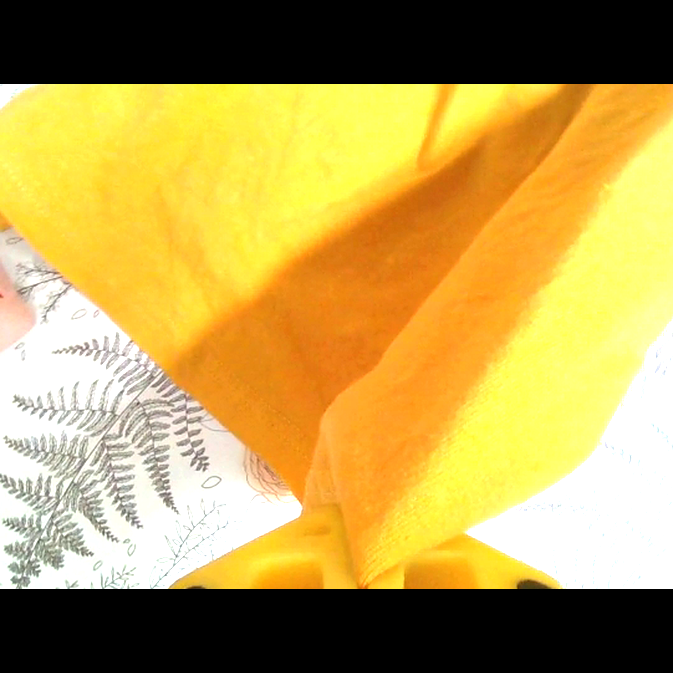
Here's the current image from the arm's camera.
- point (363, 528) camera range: 78 millimetres.
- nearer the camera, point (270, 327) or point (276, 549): Point (276, 549).
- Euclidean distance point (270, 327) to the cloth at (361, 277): 49 millimetres.
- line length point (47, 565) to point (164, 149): 205 millimetres.
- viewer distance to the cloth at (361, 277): 230 millimetres.
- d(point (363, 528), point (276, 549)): 14 millimetres.
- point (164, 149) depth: 247 millimetres.
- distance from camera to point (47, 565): 219 millimetres.
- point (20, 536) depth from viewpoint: 224 millimetres.
